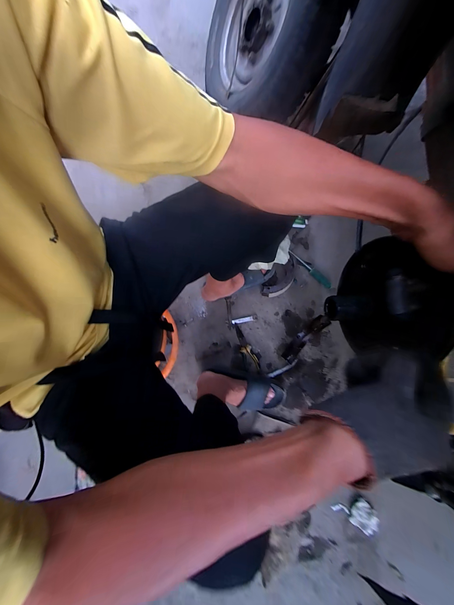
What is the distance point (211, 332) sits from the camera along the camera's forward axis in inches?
30.66

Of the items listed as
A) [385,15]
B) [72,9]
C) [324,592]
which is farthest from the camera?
[324,592]

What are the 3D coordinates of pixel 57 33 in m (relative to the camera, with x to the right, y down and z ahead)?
(-0.110, -0.174, 0.140)

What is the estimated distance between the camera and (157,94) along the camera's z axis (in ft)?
0.611

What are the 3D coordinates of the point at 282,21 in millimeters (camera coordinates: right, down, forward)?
(157, -794, 611)

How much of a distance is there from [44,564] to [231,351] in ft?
2.035

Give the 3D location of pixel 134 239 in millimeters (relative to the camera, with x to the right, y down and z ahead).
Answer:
(-167, -114, 390)

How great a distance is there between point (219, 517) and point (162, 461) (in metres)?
0.081

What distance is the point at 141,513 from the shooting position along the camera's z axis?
7.17 inches

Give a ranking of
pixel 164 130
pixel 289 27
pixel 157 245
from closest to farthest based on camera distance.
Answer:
pixel 164 130 < pixel 157 245 < pixel 289 27

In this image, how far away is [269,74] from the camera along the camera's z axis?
0.665m

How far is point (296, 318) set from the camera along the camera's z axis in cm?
78.1

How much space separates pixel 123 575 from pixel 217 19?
1369mm

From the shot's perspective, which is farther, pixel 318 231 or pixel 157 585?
pixel 318 231

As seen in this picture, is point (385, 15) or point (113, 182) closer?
point (385, 15)

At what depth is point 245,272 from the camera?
2.462 ft

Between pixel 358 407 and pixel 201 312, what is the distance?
2.139 ft

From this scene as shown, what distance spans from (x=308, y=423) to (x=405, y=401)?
0.084 meters

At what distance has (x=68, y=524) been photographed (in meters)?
0.183

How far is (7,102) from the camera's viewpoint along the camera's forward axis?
15.3cm

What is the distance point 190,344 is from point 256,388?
26.9cm

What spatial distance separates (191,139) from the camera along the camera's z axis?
0.226m

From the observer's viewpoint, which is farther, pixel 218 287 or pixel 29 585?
pixel 218 287
